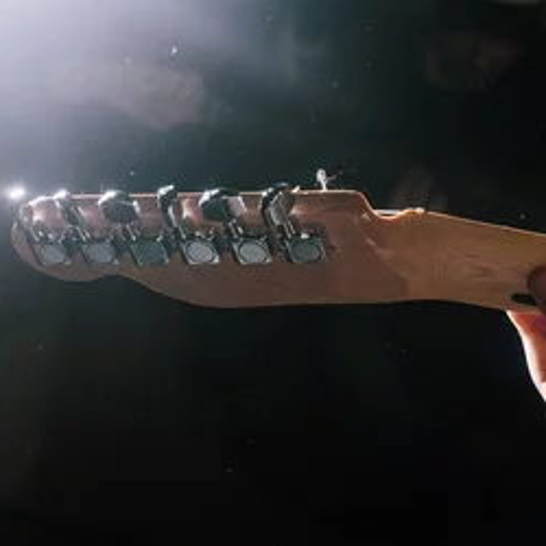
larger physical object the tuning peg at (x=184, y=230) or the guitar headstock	The guitar headstock
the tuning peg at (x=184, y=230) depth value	0.808m
